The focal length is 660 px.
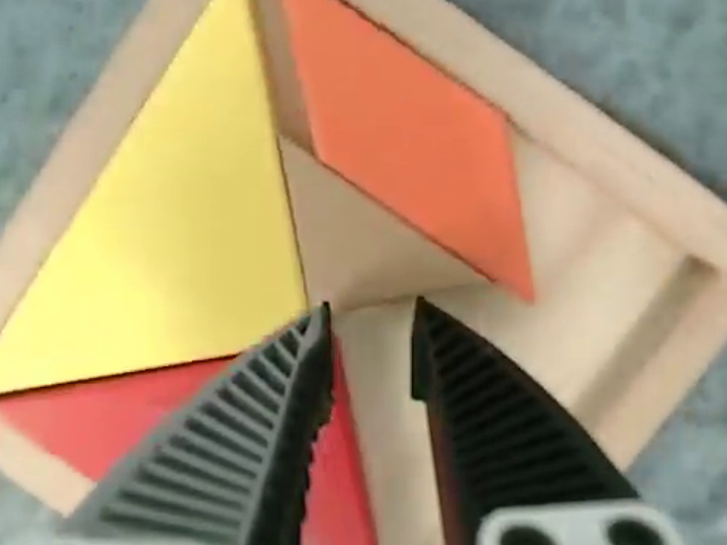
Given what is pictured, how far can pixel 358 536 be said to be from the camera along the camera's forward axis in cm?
12.7

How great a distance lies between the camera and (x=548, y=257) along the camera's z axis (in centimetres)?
11.8

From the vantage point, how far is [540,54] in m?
0.112

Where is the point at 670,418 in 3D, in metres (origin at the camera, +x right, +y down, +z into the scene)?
(0.055, 0.026, 0.120)

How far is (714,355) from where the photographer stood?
11.6cm

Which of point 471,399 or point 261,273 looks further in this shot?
point 261,273

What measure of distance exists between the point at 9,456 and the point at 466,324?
8.9 centimetres

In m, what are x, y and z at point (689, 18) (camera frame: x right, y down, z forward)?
(0.054, -0.042, 0.108)

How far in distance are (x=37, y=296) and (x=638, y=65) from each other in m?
0.114

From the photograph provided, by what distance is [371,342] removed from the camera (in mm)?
123

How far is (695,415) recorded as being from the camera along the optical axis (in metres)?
0.119

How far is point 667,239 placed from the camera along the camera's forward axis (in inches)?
4.50

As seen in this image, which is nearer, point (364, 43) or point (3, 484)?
point (364, 43)

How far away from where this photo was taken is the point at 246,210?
0.118 m

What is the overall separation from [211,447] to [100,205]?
0.052 meters

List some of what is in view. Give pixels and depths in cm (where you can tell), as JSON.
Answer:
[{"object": "big yellow triangle", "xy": [167, 257], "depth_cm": 12.1}, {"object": "square wooden tray", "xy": [638, 185], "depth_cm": 11.1}, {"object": "red triangle", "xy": [139, 427]}, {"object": "orange parallelogram", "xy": [403, 135], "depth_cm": 11.3}]

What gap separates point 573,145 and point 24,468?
0.384 feet

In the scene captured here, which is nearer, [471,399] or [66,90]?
[471,399]
